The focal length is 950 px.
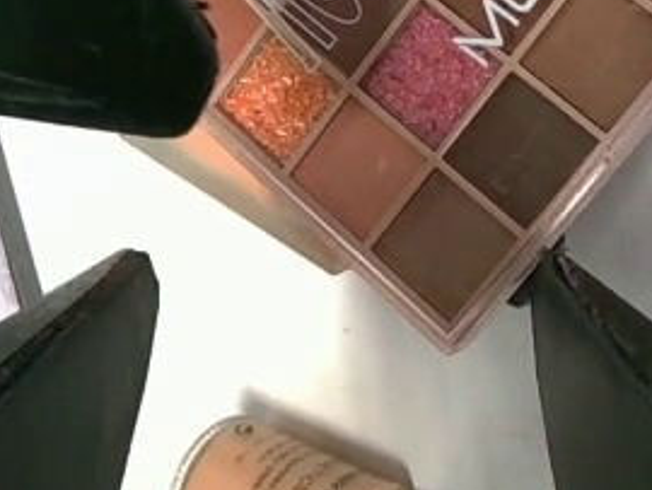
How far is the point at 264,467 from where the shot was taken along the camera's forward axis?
238 mm

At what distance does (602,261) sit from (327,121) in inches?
2.48

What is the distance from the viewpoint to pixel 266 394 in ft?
0.866

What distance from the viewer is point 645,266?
175mm

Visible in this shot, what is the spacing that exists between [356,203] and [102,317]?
0.048 m

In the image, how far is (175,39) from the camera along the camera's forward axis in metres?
0.104

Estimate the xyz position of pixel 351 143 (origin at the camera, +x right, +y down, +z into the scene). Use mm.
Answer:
(4, -17, 156)

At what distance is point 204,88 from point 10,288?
238 millimetres

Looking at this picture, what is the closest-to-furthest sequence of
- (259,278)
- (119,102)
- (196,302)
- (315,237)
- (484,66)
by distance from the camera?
(119,102) → (484,66) → (315,237) → (259,278) → (196,302)

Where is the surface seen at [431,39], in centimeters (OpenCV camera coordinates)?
(1.7, -3.3, 14.8)

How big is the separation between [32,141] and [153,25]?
0.206 m

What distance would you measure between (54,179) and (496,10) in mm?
187

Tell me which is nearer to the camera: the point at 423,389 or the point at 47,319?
the point at 47,319

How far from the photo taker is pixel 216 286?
0.857ft

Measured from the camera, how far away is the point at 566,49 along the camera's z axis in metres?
0.139

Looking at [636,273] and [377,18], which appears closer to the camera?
[377,18]

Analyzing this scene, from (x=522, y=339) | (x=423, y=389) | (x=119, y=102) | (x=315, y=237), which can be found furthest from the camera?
(x=423, y=389)

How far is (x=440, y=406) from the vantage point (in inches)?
8.79

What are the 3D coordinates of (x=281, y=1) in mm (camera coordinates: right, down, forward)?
(-8, -41, 159)

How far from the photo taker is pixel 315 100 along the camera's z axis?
15.8 cm

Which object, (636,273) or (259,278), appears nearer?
(636,273)

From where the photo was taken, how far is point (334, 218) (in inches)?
6.23

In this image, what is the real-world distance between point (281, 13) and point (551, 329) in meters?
0.069
